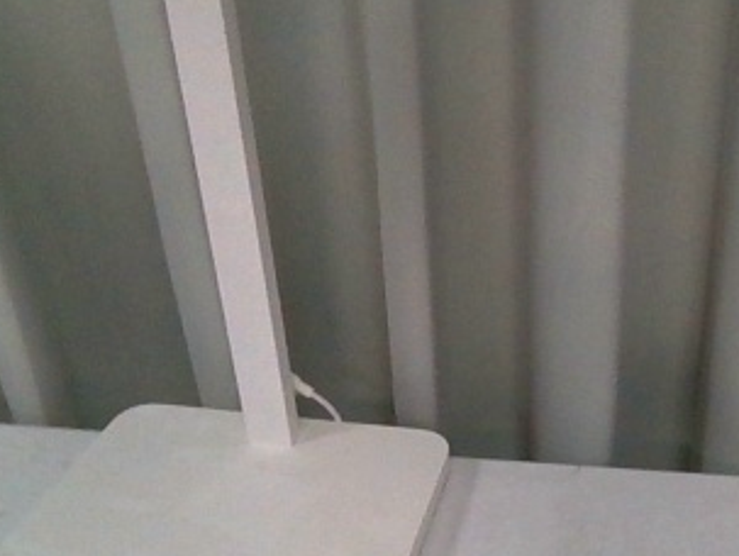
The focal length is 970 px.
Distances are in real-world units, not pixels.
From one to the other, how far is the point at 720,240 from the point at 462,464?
20.4 cm

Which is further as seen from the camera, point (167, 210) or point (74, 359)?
point (74, 359)

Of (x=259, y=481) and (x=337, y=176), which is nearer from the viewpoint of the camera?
(x=259, y=481)

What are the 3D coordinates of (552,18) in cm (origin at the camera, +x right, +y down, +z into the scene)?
(9.6, -13.4, 51.2)

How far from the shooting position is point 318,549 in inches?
19.50

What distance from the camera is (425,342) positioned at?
605mm

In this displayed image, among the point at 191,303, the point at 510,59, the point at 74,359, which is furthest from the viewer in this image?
the point at 74,359

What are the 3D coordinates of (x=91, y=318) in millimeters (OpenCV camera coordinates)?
(-189, 29, 696)

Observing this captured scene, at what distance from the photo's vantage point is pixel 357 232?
613mm

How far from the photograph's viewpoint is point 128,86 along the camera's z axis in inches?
23.99

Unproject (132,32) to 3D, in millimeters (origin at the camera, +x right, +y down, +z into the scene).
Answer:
(-127, -133, 568)

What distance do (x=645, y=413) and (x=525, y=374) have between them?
8.2 cm

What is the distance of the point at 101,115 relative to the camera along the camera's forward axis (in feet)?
2.047

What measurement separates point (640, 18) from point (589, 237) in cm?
11.9

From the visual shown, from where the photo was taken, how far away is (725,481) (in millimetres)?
550

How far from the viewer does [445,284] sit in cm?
60.4

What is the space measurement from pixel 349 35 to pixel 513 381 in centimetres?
23.3

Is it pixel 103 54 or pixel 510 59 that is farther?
pixel 103 54

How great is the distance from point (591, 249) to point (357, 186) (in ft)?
0.486

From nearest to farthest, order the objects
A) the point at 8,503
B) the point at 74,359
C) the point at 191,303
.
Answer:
the point at 8,503 → the point at 191,303 → the point at 74,359

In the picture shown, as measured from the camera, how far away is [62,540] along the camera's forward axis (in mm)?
521

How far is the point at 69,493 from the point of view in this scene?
561mm
